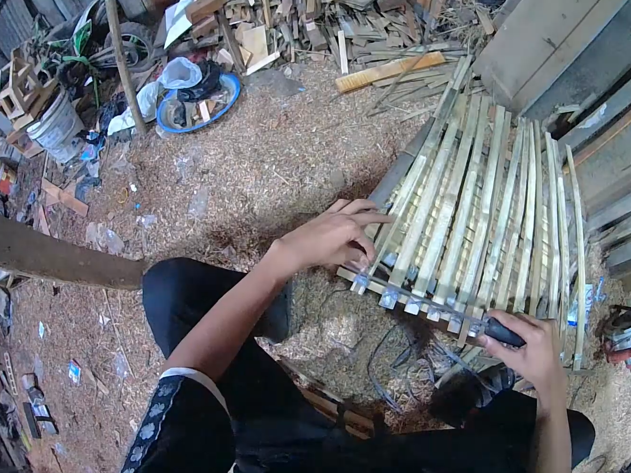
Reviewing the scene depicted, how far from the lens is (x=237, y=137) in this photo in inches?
42.18

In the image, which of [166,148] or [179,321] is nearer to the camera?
[179,321]

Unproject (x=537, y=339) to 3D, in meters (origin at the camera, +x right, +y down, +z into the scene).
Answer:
(0.274, 0.136, 0.275)

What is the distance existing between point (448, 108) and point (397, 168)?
8.16 inches

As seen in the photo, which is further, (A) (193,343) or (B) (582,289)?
(B) (582,289)

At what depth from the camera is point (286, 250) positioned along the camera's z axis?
39.8 cm

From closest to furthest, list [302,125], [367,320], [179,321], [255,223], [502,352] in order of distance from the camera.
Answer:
[502,352] < [179,321] < [367,320] < [255,223] < [302,125]

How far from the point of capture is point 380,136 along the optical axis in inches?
37.04

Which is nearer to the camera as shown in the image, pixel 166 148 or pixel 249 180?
pixel 249 180

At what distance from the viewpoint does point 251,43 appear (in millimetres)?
1094

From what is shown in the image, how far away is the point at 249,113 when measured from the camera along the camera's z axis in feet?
3.61

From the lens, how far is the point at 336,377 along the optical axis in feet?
2.49

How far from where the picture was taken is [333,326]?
0.81m

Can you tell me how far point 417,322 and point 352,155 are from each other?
57.0 centimetres

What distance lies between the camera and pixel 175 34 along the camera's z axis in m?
0.97

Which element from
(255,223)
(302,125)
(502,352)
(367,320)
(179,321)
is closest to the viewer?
(502,352)

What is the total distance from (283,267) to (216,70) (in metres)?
1.09

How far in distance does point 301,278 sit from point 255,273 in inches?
18.95

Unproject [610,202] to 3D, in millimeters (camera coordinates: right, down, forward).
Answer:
(1019, -113, 626)

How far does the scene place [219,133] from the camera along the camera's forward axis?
108.6cm

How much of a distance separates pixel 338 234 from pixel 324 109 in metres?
0.78

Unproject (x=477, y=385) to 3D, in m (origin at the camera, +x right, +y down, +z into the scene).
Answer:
(0.432, 0.426, 0.652)

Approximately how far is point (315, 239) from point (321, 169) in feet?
1.89
